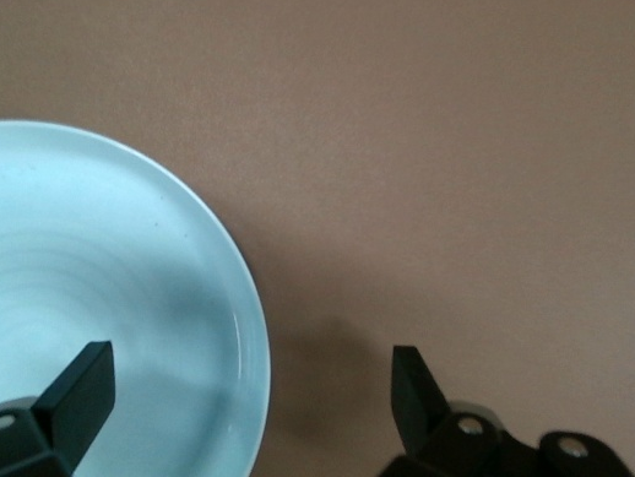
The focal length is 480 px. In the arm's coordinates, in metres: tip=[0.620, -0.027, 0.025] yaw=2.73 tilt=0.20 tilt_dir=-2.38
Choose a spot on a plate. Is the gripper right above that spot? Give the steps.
Plate: at (47, 240)
Going straight down, the gripper lands at: (256, 341)
Gap right in the picture ≈ -0.083 m
Gap up in the picture ≈ 0.040 m
Picture right, in the arm's axes = (cos(yaw), sin(yaw)) = (cos(2.73), sin(2.73)) = (-0.916, 0.400)
Picture up, in the arm's axes = (-sin(yaw), cos(yaw)) = (-0.400, -0.916)
Move = gap right × picture right + gap up × picture up = -0.083 × (-0.916, 0.400) + 0.040 × (-0.400, -0.916) = (0.060, -0.070) m
Goal = tip + move = (0.620, -0.027) + (0.060, -0.070) = (0.680, -0.097) m
Distance to move = √(0.060² + (-0.070)²) = 0.092 m
Lined up (within 0.02 m)? 0.092 ≥ 0.02, so no
